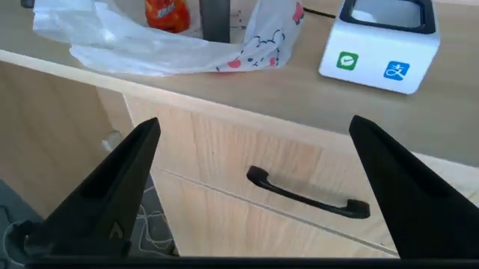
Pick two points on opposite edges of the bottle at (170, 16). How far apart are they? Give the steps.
Actual span ≈ 6.1 cm
Endpoints: (146, 16), (189, 16)
Span in the image = 189 − 146 = 43 px
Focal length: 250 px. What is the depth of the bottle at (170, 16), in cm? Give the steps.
Depth = focal length × actual span ÷ span in the image = 250 × 6.1 ÷ 43 = 35.5 cm
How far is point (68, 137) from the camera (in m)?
1.07
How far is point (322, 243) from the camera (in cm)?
37.8
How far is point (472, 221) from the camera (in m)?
0.07
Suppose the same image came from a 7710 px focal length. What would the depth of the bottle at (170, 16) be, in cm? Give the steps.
Depth = focal length × actual span ÷ span in the image = 7710 × 6.1 ÷ 43 = 1093.7 cm
